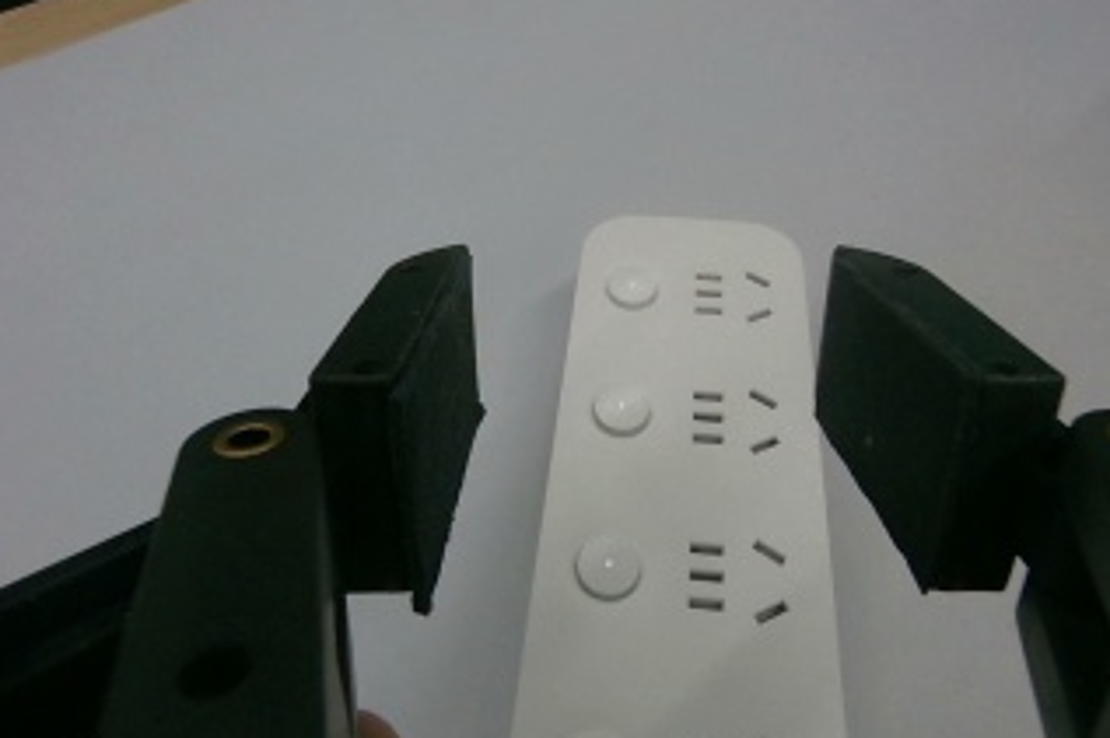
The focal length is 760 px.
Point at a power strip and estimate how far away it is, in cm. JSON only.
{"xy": [681, 645], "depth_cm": 16.2}
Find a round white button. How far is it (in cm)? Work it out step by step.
Location: (607, 561)
Edge pixels: (576, 568), (639, 568)
Apparent span = 639 - 576 = 63 px
Physical span ≈ 1.4 cm
Depth = focal length * physical span / apparent span = 760 * 1.4 / 63 = 16.9 cm
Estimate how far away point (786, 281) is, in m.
0.226
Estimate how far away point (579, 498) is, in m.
0.184
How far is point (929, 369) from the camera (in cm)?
8.4
